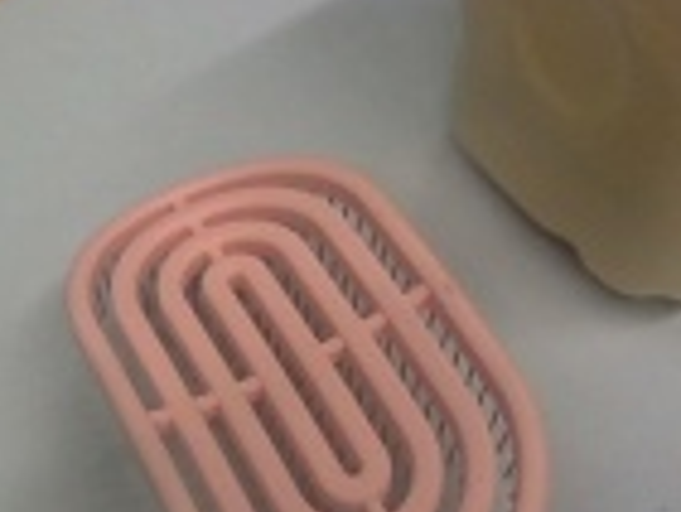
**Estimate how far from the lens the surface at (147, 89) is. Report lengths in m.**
0.293 m from the camera.

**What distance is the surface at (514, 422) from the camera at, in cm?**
Roughly 20.1 cm.

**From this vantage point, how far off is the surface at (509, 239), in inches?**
Somewhere near 10.4 in.

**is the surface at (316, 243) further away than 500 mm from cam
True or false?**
False.

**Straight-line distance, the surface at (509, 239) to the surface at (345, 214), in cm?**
Estimated: 4.9 cm.

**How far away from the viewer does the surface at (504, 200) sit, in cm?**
Depth: 27.0 cm.

